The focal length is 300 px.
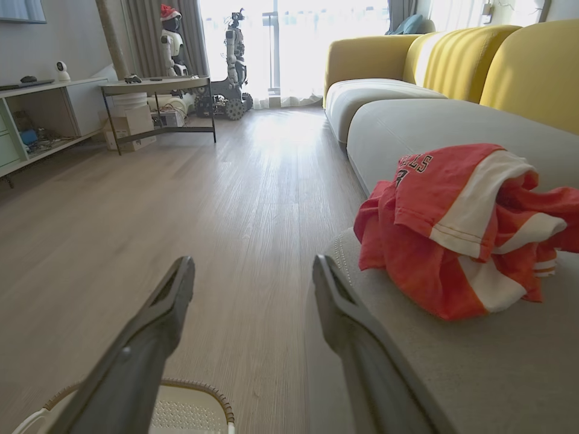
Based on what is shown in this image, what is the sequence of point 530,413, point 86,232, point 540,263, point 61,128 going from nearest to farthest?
point 530,413, point 540,263, point 86,232, point 61,128

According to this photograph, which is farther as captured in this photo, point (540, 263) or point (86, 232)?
point (86, 232)

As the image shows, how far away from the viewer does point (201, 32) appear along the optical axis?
3443 mm

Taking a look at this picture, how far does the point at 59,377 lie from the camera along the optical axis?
60.6 centimetres

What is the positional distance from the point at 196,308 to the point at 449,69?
77.71 inches

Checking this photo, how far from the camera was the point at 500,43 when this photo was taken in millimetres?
1575

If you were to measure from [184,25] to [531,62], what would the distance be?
11.397 ft

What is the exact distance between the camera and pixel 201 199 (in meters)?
1.44

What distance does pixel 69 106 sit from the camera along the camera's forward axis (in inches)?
73.20

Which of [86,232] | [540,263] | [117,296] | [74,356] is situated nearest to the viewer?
[540,263]

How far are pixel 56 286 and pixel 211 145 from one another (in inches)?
65.75

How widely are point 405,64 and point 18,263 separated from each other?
9.829 ft

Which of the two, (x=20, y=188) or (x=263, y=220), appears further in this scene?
(x=20, y=188)

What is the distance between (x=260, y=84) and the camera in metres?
3.90

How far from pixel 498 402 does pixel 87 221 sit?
1477 millimetres

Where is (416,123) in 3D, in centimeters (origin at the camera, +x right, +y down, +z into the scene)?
(42.5, -31.5, 107.8)

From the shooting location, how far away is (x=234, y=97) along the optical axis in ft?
10.82

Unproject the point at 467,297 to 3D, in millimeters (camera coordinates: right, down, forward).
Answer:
(145, 67, 267)

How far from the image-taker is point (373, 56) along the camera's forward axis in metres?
2.72

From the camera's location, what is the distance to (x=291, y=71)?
384.0 centimetres

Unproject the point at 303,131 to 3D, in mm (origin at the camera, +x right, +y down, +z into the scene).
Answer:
(112, -752, 2681)

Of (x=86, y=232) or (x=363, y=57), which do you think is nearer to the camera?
(x=86, y=232)

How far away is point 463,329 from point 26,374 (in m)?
0.86
